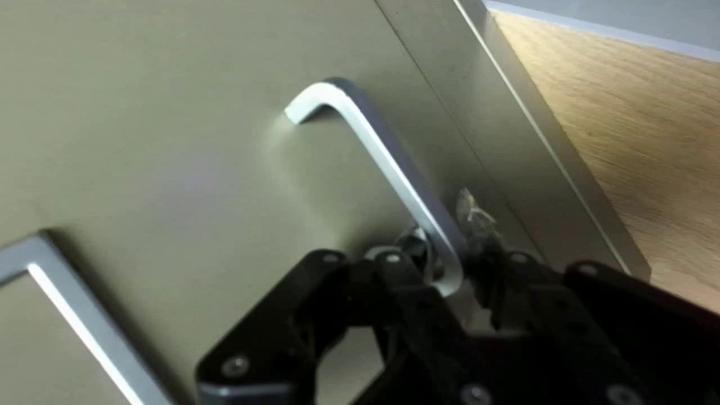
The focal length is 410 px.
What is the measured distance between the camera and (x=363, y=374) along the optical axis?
0.144 metres

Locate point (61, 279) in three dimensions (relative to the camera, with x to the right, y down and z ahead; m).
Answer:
(-0.089, 0.023, 0.122)

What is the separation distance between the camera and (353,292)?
0.366ft

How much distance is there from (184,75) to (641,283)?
6.77 inches

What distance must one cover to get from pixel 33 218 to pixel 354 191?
0.385 ft

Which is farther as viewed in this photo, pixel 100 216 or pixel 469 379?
pixel 100 216

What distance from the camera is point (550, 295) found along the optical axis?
0.333 feet

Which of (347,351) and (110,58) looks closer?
(347,351)

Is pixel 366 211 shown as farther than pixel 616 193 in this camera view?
No

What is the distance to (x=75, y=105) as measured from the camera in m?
0.139

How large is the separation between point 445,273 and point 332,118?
0.355 ft

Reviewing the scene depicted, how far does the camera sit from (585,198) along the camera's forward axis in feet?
1.035

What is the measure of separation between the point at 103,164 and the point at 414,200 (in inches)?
4.36

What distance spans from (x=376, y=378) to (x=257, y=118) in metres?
0.126

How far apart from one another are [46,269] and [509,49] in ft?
1.058

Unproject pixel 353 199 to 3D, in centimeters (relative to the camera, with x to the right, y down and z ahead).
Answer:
(-0.4, -0.1, 19.0)

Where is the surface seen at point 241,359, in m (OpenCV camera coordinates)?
(-0.025, 0.033, 0.086)

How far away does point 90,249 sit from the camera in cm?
13.0

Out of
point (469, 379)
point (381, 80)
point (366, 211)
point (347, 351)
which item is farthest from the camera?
point (381, 80)

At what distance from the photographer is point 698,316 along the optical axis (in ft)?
0.331

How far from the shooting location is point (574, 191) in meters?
0.316

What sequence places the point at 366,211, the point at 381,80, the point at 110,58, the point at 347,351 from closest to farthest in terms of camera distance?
1. the point at 347,351
2. the point at 110,58
3. the point at 366,211
4. the point at 381,80

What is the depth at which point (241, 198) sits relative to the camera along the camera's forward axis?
0.529ft
